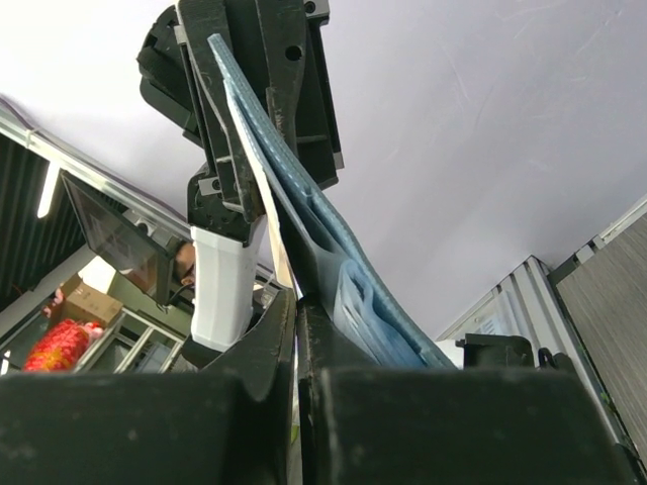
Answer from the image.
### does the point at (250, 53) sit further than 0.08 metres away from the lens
Yes

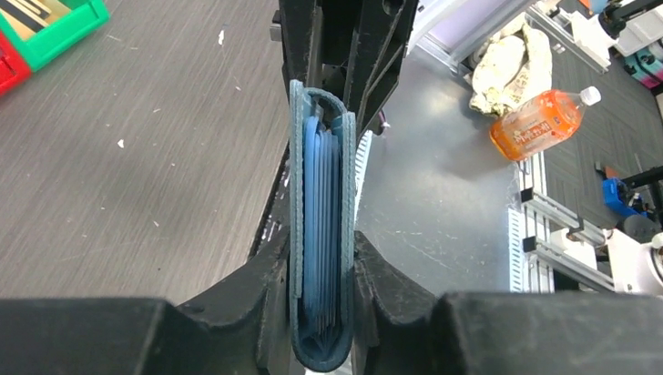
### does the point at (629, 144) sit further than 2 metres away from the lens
Yes

